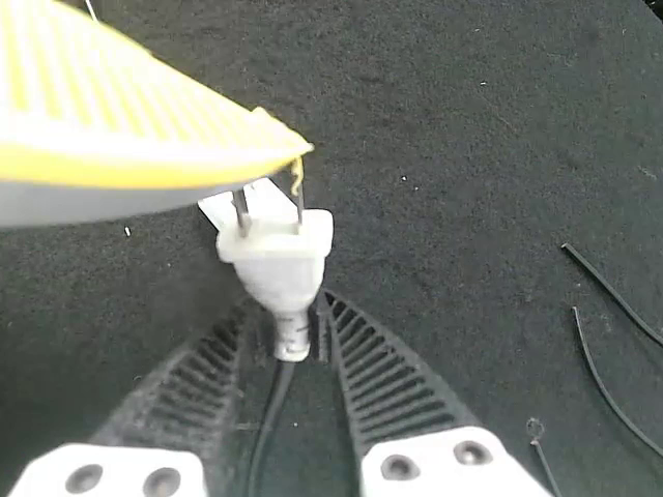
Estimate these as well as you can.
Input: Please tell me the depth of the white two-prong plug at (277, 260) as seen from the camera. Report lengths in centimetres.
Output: Around 11.0 centimetres.
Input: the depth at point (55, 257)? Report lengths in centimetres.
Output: Around 20.0 centimetres.
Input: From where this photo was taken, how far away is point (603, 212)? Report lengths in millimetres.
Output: Around 288 millimetres.
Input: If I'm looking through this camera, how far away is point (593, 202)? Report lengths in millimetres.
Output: Around 288 millimetres.
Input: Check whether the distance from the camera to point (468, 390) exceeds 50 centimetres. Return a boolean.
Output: False
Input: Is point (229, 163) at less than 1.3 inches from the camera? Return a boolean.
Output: False
